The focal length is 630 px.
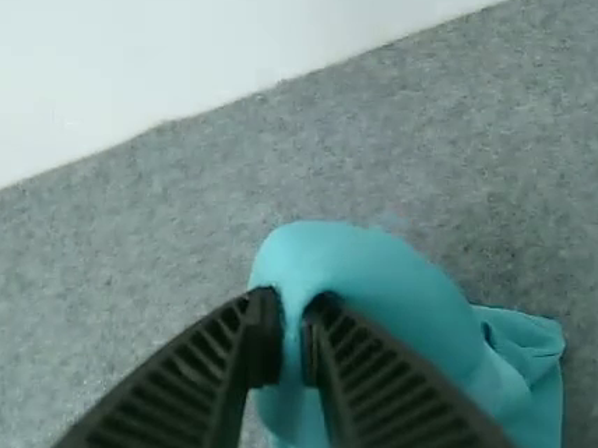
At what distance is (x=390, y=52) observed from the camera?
0.503m

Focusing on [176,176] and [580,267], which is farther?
[176,176]

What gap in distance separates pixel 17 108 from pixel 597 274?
42.0 cm

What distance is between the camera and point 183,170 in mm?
498

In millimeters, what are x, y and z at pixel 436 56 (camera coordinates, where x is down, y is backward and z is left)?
(-132, -489, -108)

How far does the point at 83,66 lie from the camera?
46.0cm

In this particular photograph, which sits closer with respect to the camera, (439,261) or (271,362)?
(271,362)

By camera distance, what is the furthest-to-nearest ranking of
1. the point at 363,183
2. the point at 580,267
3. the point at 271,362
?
the point at 363,183 > the point at 580,267 > the point at 271,362

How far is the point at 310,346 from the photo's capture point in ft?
0.411

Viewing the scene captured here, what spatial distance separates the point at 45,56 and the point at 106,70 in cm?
4.2

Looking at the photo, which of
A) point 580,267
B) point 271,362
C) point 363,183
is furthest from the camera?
point 363,183

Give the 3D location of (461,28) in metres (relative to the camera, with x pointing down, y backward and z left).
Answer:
(-0.156, -0.495, -0.130)

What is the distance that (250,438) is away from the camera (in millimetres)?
384

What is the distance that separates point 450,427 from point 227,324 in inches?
1.93

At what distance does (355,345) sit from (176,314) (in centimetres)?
33.9

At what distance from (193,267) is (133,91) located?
14.9 cm

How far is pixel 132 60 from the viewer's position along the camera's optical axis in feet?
1.530

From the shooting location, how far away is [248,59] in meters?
0.491

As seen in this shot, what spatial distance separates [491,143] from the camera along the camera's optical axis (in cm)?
43.9

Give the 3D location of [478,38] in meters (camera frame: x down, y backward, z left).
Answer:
(-0.146, -0.487, -0.141)

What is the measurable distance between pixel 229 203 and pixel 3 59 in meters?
0.183

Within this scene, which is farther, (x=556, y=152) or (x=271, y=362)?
(x=556, y=152)

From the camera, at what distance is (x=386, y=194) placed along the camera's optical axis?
0.441 metres
